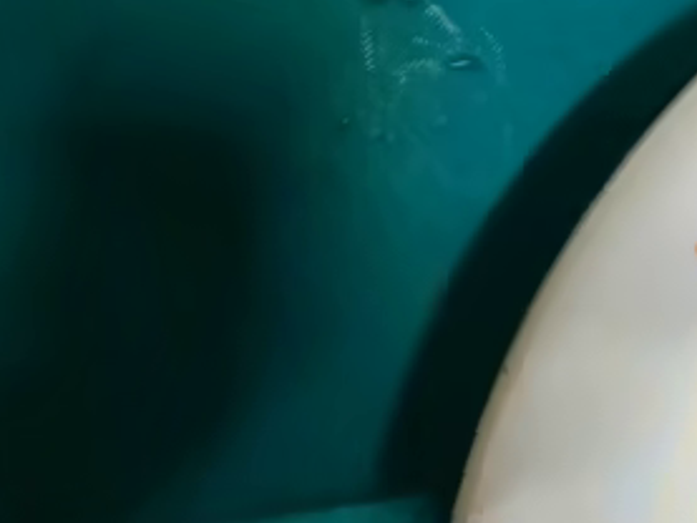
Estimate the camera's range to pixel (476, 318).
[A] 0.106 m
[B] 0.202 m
[A]
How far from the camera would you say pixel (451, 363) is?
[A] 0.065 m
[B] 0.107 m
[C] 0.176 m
[B]
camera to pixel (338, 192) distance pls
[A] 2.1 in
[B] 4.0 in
[B]
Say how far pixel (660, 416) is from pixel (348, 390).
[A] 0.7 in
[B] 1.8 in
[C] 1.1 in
[B]
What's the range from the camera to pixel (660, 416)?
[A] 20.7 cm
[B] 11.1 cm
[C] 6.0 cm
[B]
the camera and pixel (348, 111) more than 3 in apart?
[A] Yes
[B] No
[A]
